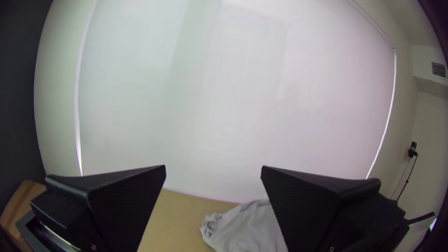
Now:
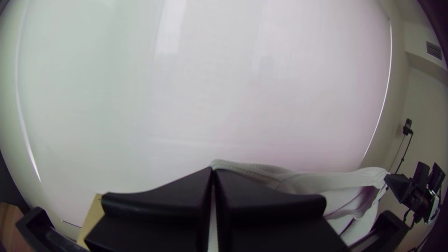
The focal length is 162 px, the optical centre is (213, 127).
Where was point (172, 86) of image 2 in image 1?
[217, 108]
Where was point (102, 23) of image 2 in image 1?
[170, 57]
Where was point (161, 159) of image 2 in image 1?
[201, 158]
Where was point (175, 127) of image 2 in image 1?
[215, 136]
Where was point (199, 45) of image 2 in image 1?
[236, 83]
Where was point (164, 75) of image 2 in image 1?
[213, 101]
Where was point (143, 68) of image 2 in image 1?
[199, 94]
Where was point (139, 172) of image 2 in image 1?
[183, 166]
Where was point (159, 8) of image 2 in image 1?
[212, 55]
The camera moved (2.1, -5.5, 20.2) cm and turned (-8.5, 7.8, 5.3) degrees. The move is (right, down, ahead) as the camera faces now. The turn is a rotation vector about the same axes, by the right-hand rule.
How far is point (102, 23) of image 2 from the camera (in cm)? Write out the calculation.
Same point in image 1: (170, 57)
Lens distortion: too large to triangulate
Estimated depth ≈ 25.8 cm
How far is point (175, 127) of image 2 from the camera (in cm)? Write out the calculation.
Same point in image 1: (215, 136)
Lens distortion: small
Corrected for the turn = (215, 136) rotated by (8.5, -7.8, -5.3) degrees = (193, 113)
Parallax in x = 193 - 175 = 18 px
Pixels from centre = 193 - 213 = -20 px
Depth = (focal length · move right - pixels from centre · move ahead) / parallax = (162 · 2.1 - (-20) · 20.2) / 18 = (340.2 - (-404)) / 18 = 744.2 / 18 = 41.3 cm
